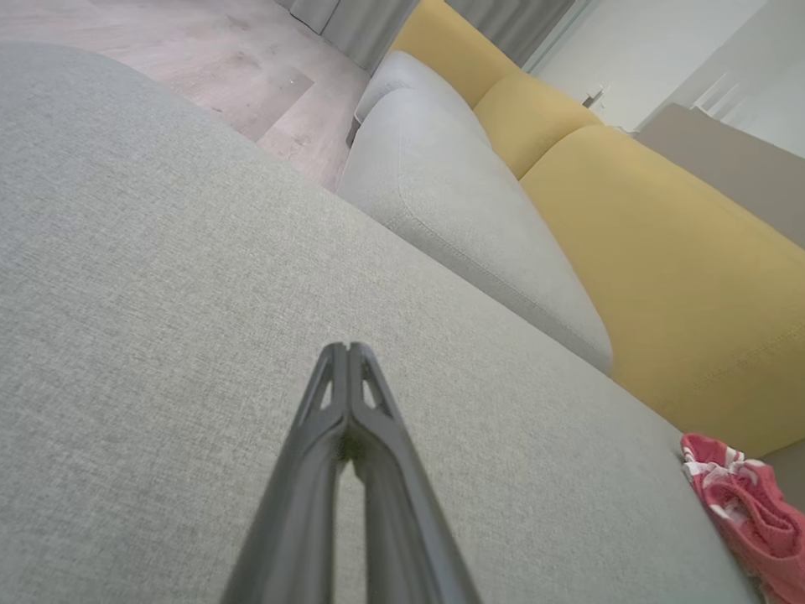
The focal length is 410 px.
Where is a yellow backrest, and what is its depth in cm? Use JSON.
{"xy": [745, 332], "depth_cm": 66.1}
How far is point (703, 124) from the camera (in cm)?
135.3
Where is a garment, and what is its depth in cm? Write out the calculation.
Position in the image: (778, 546)
Edge pixels: (731, 549), (790, 505)
Apparent size = √((790 - 731)² + (549 - 505)²) = 74 px
Physical size ≈ 6.8 cm
Distance from the camera = focal length · physical size / apparent size = 410 · 6.8 / 74 = 37.7 cm
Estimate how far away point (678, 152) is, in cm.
139.6
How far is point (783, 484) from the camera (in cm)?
72.1
